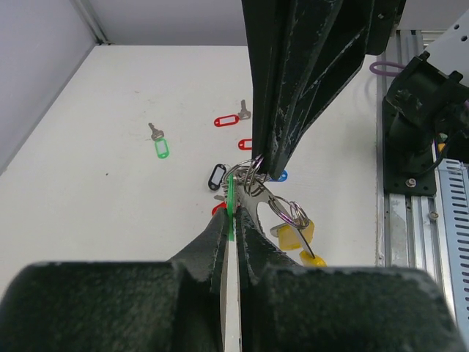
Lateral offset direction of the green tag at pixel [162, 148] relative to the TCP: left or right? left
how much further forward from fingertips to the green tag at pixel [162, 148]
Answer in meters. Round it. 0.31 m
